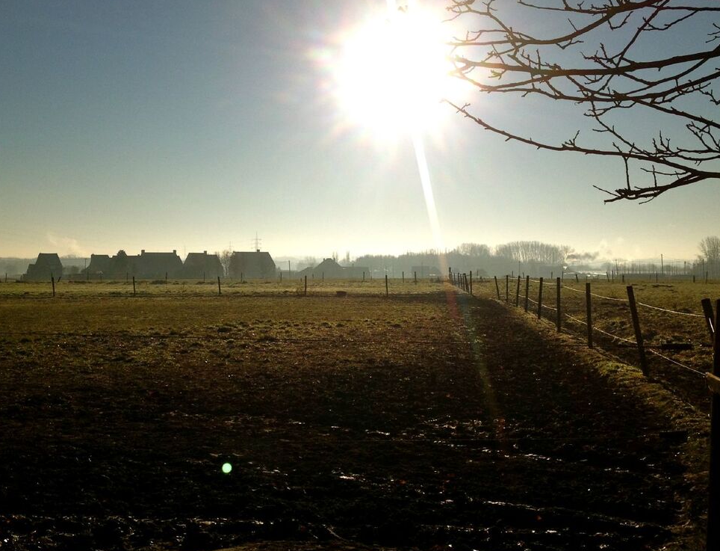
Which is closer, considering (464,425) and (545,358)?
(464,425)

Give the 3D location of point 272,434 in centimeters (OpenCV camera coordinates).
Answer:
(-106, 192, 730)

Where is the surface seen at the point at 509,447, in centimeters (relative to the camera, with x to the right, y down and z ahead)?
(169, 193, 688)

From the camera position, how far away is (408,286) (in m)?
69.1

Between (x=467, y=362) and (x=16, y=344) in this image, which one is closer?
(x=467, y=362)

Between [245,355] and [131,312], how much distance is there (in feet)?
51.9

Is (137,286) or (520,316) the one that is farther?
(137,286)

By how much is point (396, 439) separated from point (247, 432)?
181 centimetres

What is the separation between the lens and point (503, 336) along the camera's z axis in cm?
1830

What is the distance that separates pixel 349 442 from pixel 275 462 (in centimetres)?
113

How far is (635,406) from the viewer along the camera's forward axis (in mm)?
8634

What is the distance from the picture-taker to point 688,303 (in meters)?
29.7

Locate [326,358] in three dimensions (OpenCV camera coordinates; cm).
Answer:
(-76, 185, 1350)

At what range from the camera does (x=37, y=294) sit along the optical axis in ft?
149

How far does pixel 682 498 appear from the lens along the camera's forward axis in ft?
17.0

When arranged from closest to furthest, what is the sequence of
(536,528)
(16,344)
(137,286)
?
(536,528) < (16,344) < (137,286)

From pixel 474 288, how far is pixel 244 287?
970 inches

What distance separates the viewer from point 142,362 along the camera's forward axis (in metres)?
12.8

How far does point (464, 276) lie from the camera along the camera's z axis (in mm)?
53624

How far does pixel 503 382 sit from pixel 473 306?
22.4 m

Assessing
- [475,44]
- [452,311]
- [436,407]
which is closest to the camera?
[475,44]

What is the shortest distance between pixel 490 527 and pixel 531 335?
46.4 feet

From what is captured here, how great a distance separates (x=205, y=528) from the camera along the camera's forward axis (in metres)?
4.48
